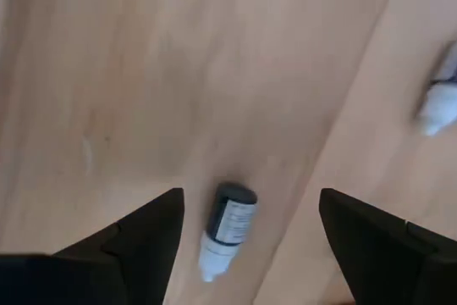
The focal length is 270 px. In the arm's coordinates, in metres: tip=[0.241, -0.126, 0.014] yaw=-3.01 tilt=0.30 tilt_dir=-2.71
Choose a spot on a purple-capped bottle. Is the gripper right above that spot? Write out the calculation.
Purple-capped bottle: pixel (448, 85)
Where the gripper would land: (240, 186)
Error right in the picture ≈ 0.105 m
Error up in the picture ≈ 0.045 m
Picture right, in the arm's axes = (cos(yaw), sin(yaw)) = (cos(-3.01), sin(-3.01)) = (-0.991, -0.131)
Picture up, in the arm's axes = (-sin(yaw), cos(yaw)) = (0.131, -0.991)
Move = error right * picture right + error up * picture up = 0.105 * (-0.991, -0.131) + 0.045 * (0.131, -0.991) = (-0.098, -0.058) m
Goal = tip + move = (0.241, -0.126) + (-0.098, -0.058) = (0.143, -0.184) m
Length of the move = sqrt((-0.098)^2 + (-0.058)^2) = 0.114 m
Lined up (within 0.02 m)? 0.114 >= 0.02, so no
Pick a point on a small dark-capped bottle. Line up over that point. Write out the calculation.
Small dark-capped bottle: pixel (228, 229)
Where the gripper would land: (240, 186)
Error right in the picture ≈ -0.007 m
Error up in the picture ≈ -0.017 m
Picture right, in the arm's axes = (cos(yaw), sin(yaw)) = (cos(-3.01), sin(-3.01)) = (-0.991, -0.131)
Picture up, in the arm's axes = (-sin(yaw), cos(yaw)) = (0.131, -0.991)
Move = error right * picture right + error up * picture up = -0.007 * (-0.991, -0.131) + (-0.017) * (0.131, -0.991) = (0.005, 0.018) m
Goal = tip + move = (0.241, -0.126) + (0.005, 0.018) = (0.246, -0.108) m
Length of the move = sqrt(0.005^2 + 0.018^2) = 0.019 m
Lined up already (within 0.02 m)? 0.019 < 0.02, so yes
